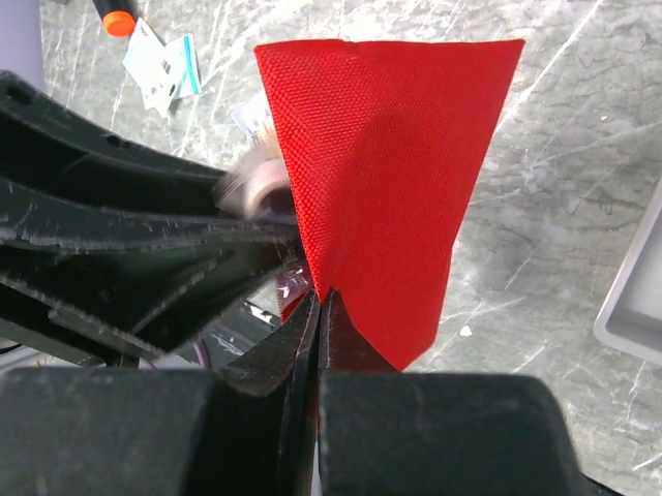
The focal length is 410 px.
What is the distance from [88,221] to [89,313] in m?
0.04

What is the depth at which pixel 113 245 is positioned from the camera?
0.408 feet

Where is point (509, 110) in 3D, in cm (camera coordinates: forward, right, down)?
(28.5, 12.0, -9.6)

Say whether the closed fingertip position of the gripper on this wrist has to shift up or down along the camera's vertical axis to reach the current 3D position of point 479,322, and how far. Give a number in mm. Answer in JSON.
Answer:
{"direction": "down", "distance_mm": 43}

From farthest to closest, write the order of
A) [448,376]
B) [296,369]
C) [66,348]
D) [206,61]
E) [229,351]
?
[229,351]
[206,61]
[66,348]
[296,369]
[448,376]

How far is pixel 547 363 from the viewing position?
0.998 feet

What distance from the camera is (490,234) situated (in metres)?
0.31

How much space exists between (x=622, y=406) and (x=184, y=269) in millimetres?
308

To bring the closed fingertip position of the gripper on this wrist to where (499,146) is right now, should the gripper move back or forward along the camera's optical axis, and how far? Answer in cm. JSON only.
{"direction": "forward", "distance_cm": 14.3}

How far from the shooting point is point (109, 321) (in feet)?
0.48

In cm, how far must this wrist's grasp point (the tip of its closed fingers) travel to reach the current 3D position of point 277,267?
3.1

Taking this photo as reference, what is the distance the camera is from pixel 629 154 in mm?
253

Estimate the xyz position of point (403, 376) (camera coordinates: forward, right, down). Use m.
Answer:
(0.034, 0.005, 0.011)

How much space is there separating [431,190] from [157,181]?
0.11m

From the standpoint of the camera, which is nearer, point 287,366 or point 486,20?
point 287,366

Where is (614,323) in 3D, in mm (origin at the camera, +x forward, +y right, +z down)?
(260, 179, 50)

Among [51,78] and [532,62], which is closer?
[532,62]

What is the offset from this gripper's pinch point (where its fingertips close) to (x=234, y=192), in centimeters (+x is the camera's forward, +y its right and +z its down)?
(0.8, -3.5, -3.9)

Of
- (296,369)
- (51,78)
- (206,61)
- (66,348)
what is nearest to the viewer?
(296,369)

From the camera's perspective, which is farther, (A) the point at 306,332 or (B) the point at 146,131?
(B) the point at 146,131

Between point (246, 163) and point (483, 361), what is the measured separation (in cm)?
26.3

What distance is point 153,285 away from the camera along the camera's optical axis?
156mm

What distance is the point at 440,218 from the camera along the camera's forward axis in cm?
18.1

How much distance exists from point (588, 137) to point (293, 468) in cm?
28.1

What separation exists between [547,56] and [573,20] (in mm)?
24

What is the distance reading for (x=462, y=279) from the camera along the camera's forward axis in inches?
12.84

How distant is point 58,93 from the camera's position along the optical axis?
1.923 feet
